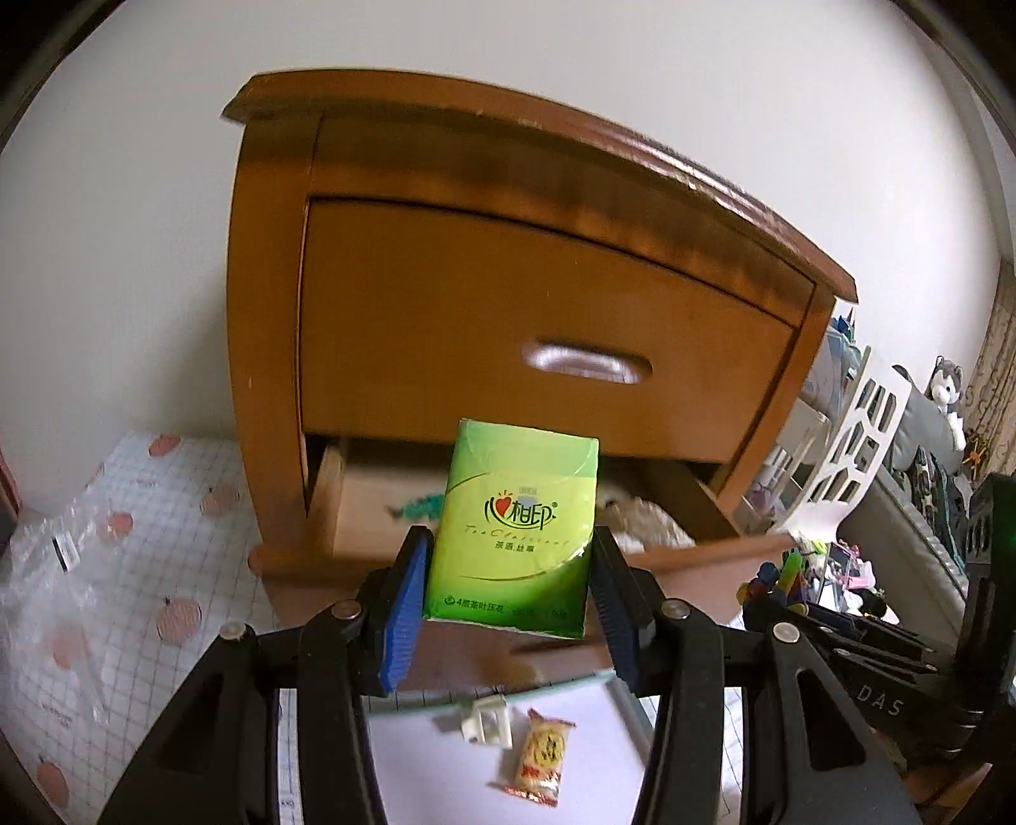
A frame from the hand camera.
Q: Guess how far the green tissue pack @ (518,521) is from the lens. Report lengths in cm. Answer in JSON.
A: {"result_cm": 11.0}
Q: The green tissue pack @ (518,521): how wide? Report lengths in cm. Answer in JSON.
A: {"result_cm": 4.5}
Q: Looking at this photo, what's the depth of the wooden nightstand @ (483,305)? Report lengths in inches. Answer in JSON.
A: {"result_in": 8.6}
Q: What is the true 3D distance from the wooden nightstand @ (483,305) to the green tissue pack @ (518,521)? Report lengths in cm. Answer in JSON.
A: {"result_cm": 14.8}
